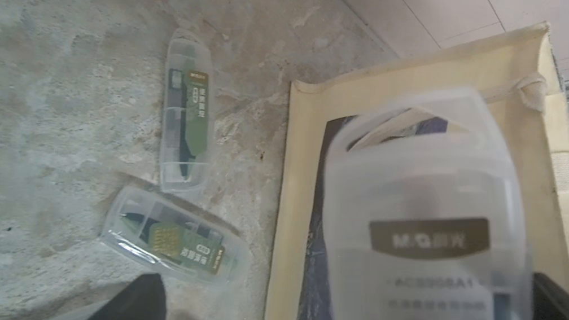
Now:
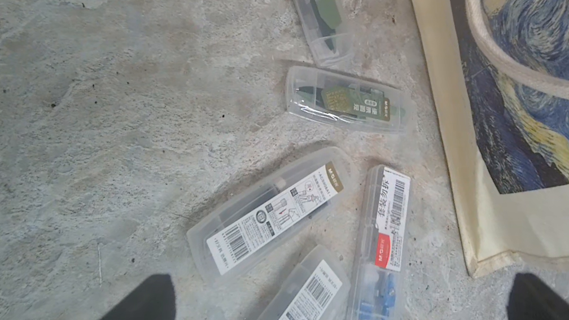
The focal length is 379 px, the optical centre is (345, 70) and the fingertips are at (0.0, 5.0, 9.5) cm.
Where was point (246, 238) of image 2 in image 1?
out of view
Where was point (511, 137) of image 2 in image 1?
out of view
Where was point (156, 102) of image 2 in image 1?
out of view
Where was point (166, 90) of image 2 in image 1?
out of view
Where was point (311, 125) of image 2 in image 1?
[123, 261]
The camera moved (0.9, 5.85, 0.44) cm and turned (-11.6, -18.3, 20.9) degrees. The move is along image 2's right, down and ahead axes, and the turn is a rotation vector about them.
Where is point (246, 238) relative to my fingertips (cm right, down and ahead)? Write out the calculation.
In image 1: out of view, so can't triangulate
Depth ≈ 26.4 cm
Right of the camera ≈ -6.9 cm
Down from the camera ≈ 10.9 cm
Offset = (right, down, depth) - fingertips = (-6.9, 10.9, 26.4) - (0.0, 5.0, 9.5) = (-6.9, 5.9, 16.9) cm
Would closing now pinch that exact spot? no
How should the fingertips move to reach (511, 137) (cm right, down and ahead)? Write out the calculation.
In image 1: out of view, so can't triangulate
Depth ≈ 30.6 cm
Right of the camera ≈ 13.4 cm
Down from the camera ≈ 5.1 cm
Offset = (right, down, depth) - fingertips = (13.4, 5.1, 30.6) - (0.0, 5.0, 9.5) = (13.4, 0.1, 21.1) cm
Would closing now pinch that exact spot? no
